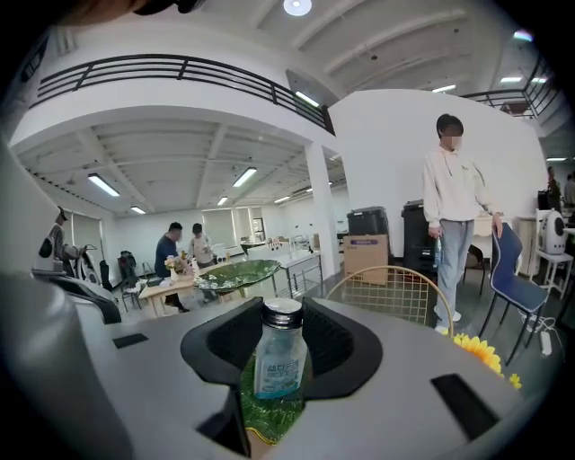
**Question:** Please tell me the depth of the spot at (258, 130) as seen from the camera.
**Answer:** About 1604 millimeters from the camera.

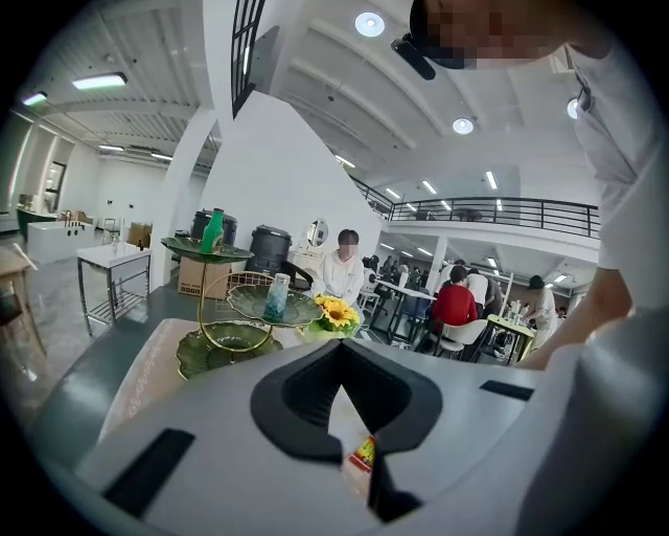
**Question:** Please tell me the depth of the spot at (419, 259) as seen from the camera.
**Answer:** About 8287 millimeters from the camera.

